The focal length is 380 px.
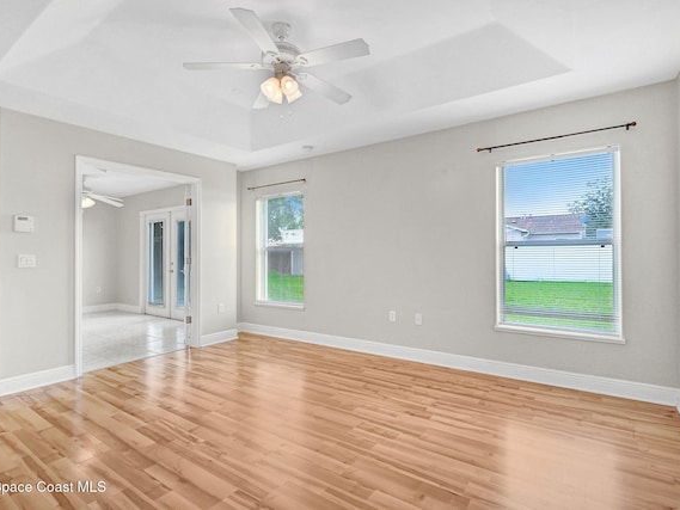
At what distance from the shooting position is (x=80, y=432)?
2.57 meters

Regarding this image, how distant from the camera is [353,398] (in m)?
3.30

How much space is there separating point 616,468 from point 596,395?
1.29m

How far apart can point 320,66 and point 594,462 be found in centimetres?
373

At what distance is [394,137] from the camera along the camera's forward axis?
15.0 ft

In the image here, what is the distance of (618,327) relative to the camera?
3400 mm

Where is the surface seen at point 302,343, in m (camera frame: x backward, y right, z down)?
(-5.32, -0.53, 1.26)

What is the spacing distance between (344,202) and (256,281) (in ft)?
6.66

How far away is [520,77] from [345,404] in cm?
309

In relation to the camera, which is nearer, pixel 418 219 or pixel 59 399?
pixel 59 399

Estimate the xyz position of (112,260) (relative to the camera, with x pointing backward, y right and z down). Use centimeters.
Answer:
(-861, -534, 14)

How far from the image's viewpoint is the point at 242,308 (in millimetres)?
6161

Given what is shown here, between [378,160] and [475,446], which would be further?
[378,160]

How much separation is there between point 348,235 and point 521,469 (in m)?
3.31

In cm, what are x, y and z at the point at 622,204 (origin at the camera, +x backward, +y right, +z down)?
(-335, 244, -43)

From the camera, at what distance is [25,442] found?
243 centimetres

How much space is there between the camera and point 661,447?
2.50 m

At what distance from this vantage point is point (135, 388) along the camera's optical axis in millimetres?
3468

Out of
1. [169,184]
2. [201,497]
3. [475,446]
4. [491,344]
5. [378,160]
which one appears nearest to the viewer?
[201,497]

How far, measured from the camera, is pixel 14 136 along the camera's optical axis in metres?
3.39

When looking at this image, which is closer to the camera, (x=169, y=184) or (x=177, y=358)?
(x=177, y=358)

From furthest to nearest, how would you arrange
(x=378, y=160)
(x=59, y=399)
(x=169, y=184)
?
(x=169, y=184), (x=378, y=160), (x=59, y=399)

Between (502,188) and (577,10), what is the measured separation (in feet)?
5.80
